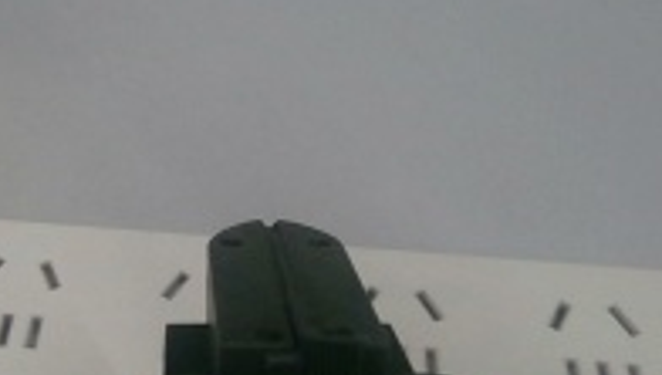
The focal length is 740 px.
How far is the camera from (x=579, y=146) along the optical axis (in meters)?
0.248

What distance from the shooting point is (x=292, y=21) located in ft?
0.876

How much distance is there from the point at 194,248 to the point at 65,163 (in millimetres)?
71

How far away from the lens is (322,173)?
226 millimetres

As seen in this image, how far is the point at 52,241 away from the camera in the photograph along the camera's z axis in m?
0.160

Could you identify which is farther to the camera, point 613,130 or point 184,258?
point 613,130

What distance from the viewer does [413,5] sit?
0.281 metres

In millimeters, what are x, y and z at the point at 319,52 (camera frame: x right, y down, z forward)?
(-5, -46, 259)

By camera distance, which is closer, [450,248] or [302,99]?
[450,248]

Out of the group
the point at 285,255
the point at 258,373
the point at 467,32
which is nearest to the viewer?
the point at 258,373

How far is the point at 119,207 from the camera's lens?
0.676 feet

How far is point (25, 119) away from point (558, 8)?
19.4cm

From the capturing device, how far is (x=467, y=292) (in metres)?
0.170

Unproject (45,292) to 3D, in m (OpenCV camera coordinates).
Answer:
(-0.063, 0.023, 0.152)

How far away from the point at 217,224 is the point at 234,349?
134 millimetres

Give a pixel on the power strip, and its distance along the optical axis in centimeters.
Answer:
[32, 339], 14.5 centimeters

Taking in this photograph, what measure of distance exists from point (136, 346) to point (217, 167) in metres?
0.083

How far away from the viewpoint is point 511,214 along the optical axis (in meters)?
0.227
